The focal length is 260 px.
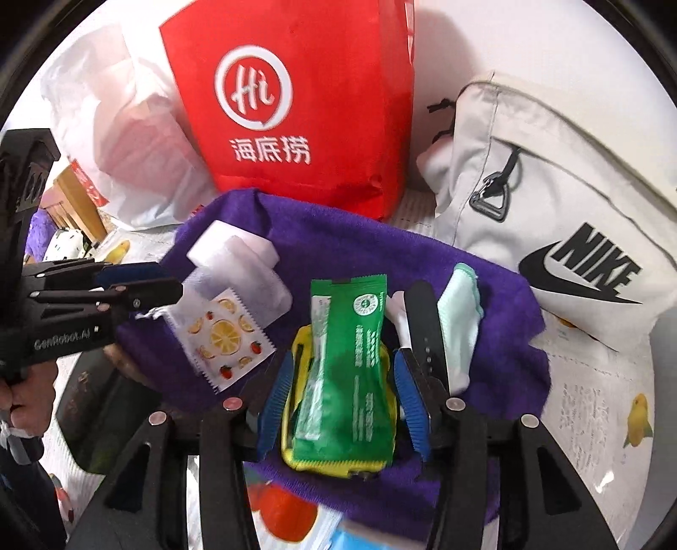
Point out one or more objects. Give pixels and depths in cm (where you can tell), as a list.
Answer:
- pale Nike bag (550,191): 14.0 cm
- black strap (423,330): 15.2 cm
- yellow pouch (296,351)
- mint cloth (461,322): 16.0 cm
- sachet (229,334): 19.1 cm
- green packet (347,372): 14.6 cm

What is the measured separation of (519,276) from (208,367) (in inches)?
10.45

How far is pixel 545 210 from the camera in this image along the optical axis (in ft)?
0.485

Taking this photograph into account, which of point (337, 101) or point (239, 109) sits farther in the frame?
point (239, 109)

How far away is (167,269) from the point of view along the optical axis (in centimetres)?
22.6

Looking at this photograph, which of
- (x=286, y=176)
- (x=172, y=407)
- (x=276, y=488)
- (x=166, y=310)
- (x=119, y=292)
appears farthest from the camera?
(x=286, y=176)

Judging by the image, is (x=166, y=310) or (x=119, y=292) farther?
(x=166, y=310)

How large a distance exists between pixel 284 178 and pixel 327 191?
0.159ft

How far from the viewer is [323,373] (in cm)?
14.9

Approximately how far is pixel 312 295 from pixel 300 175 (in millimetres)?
123

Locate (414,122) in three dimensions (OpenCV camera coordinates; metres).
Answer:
(0.083, -0.192, 0.252)

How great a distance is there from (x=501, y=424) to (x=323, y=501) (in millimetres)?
107

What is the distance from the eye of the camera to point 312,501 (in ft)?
0.363

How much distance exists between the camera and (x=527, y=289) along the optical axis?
0.174 metres

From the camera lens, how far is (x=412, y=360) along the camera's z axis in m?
0.101

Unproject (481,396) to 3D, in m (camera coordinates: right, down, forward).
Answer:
(0.096, 0.076, 0.153)

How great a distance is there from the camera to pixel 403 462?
0.144m

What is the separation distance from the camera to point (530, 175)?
0.484 ft
